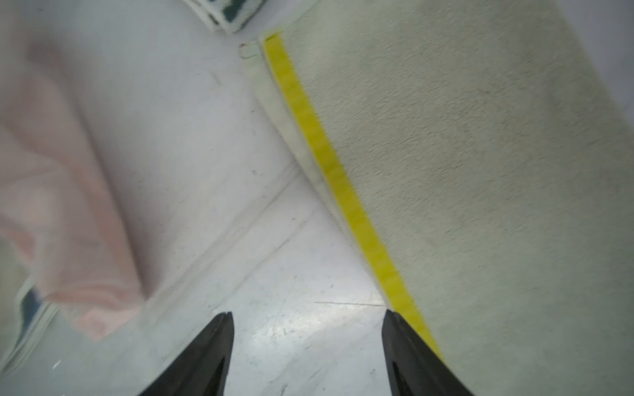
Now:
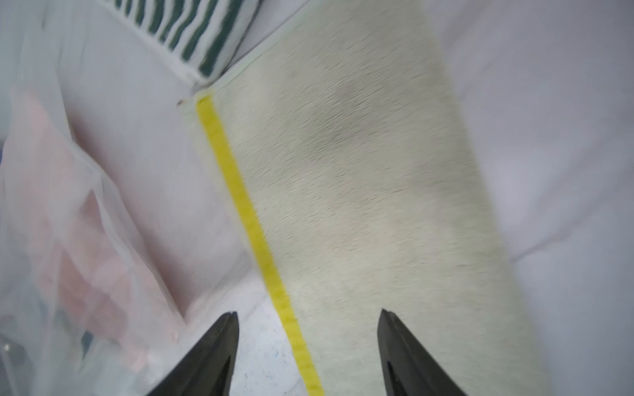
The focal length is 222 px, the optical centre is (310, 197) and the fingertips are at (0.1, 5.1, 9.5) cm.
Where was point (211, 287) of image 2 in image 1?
[195, 256]
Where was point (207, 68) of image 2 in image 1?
[231, 13]
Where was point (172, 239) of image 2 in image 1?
[156, 200]
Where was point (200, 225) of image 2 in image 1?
[194, 183]
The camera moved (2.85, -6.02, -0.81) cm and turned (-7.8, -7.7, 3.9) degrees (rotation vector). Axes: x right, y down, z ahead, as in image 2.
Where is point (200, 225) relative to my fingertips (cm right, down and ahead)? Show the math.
Same point in image 1: (194, 183)
Lens distortion: small
With the camera's turn undone = (194, 183) rotated by (7.8, 7.7, -3.9) degrees = (227, 161)
Disparity in y = 161 - 225 = -64 px
Pixels from centre = 161 - 197 = -36 px
Depth = (focal length × move down - pixels from centre × move ahead) / disparity = (222 × (-6.02) - (-36) × (-0.81)) / (-64) = (-1336.44 - 29.16) / (-64) = -1365.6 / (-64) = 21.3 cm
Right of the camera ≈ -10.6 cm
Down from the camera ≈ 2.5 cm
From the fingertips = (right, down, depth) - fingertips = (-10.6, 2.5, 21.3) - (0.1, 5.1, 9.5) = (-10.7, -2.6, 11.8) cm
Is that point where the fingertips would close? no
